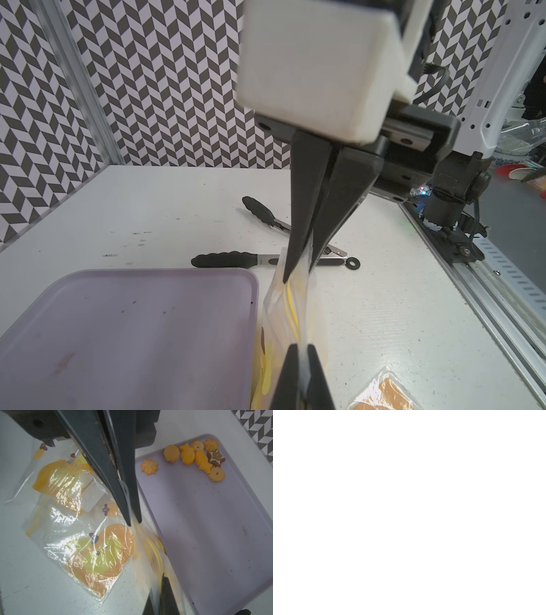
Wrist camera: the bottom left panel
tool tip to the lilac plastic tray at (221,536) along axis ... 0.17 m
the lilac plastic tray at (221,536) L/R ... Right
